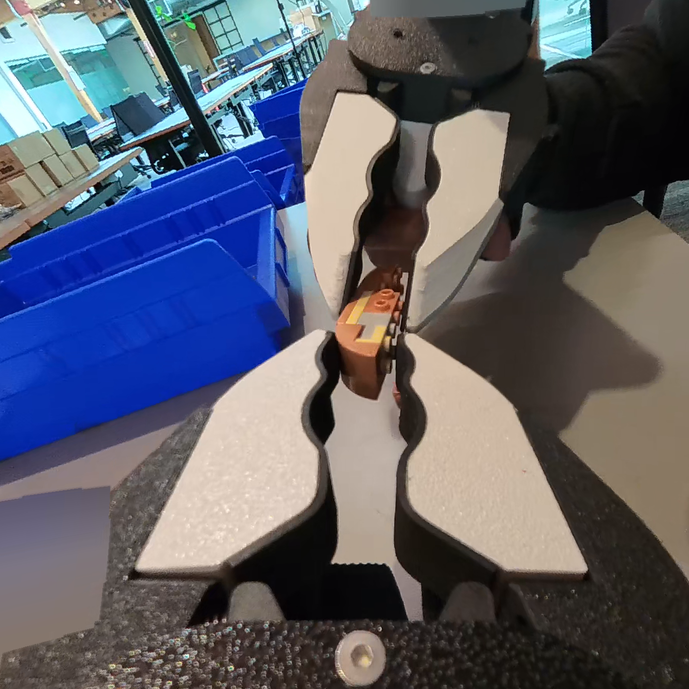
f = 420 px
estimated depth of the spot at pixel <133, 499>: 72 mm.
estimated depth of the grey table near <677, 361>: 196 mm.
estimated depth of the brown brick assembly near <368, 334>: 127 mm.
